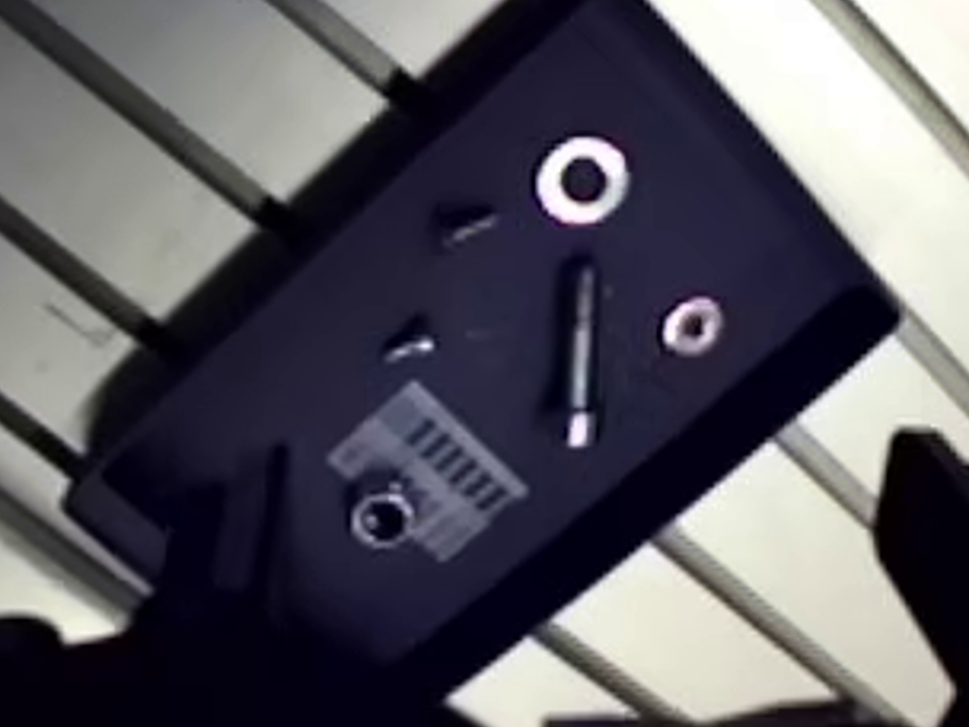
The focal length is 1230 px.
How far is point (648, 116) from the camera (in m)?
0.32
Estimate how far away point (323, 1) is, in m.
0.32
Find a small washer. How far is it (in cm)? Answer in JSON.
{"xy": [581, 212], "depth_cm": 32.8}
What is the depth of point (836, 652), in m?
0.39
